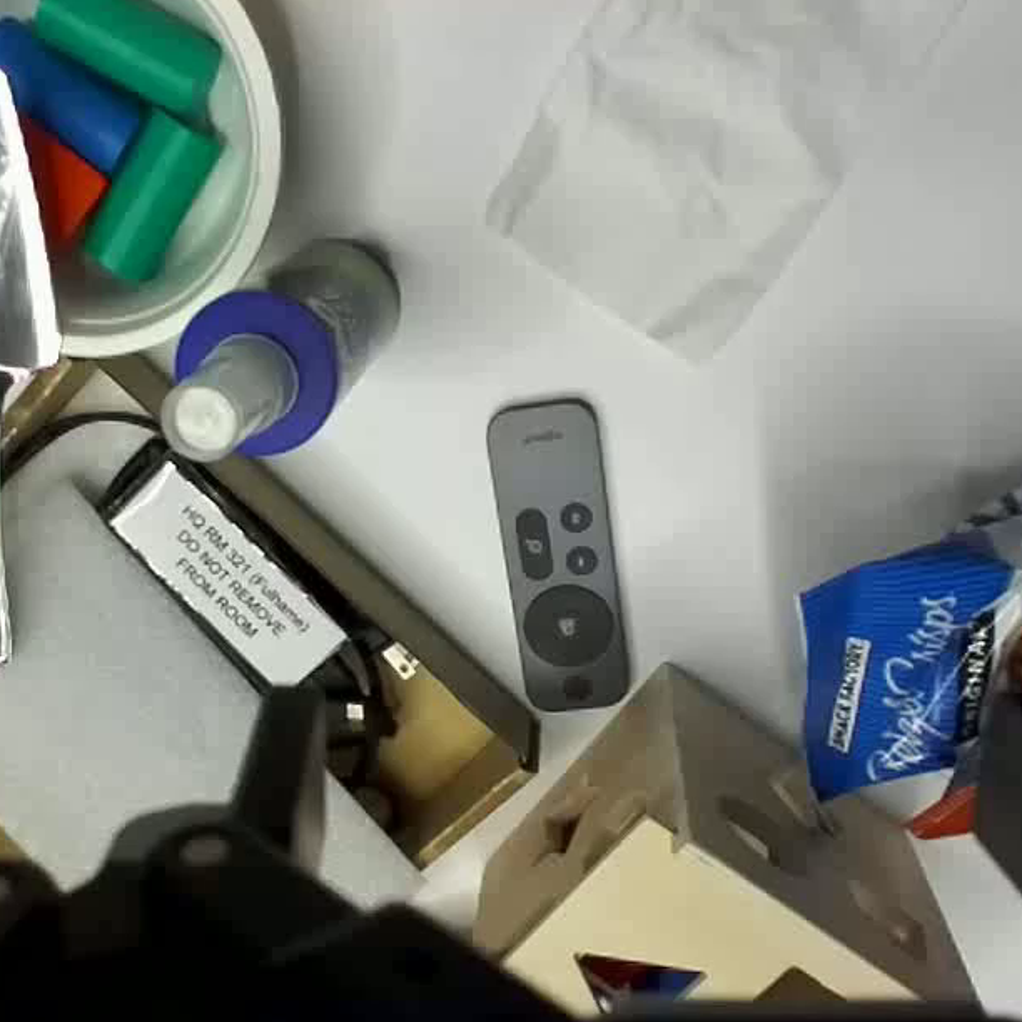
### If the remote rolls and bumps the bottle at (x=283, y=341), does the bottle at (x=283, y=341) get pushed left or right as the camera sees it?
Left

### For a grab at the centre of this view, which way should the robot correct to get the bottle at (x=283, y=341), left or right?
Left

